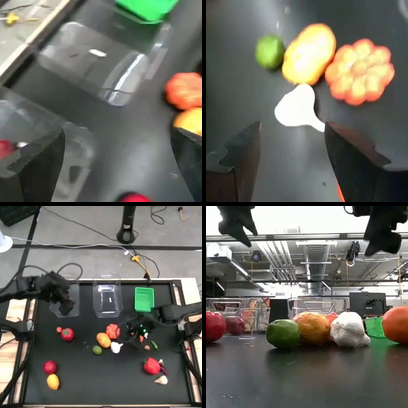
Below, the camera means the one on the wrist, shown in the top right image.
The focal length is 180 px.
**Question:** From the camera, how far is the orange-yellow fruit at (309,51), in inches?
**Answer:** about 9.4 inches

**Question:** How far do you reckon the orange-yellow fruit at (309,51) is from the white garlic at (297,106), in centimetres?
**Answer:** about 7.3 centimetres

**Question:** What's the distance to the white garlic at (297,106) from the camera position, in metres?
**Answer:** about 0.247 metres

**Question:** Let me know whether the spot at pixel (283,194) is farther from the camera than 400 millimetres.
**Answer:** no

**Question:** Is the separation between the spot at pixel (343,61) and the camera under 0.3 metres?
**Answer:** yes

